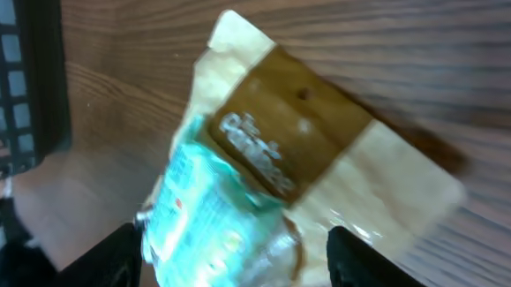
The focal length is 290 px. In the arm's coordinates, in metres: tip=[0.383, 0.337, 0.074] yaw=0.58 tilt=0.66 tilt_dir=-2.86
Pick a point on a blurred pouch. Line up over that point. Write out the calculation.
Blurred pouch: at (272, 171)
Spot straight below the gripper: (310, 186)
Error right in the image ≈ -0.021 m
Error up in the image ≈ 0.003 m
Image right, in the arm's axes = (cos(yaw), sin(yaw)) = (cos(0.58), sin(0.58)) = (0.836, 0.548)
Image up, in the arm's axes = (-sin(yaw), cos(yaw)) = (-0.548, 0.836)
Move = error right × image right + error up × image up = -0.021 × (0.836, 0.548) + 0.003 × (-0.548, 0.836) = (-0.019, -0.009) m
New position = tip + move = (0.383, 0.337) + (-0.019, -0.009) = (0.364, 0.328) m
Length of the move = √((-0.019)² + (-0.009)²) = 0.021 m
Lined up already (within 0.02 m)? 0.021 ≥ 0.02, so no
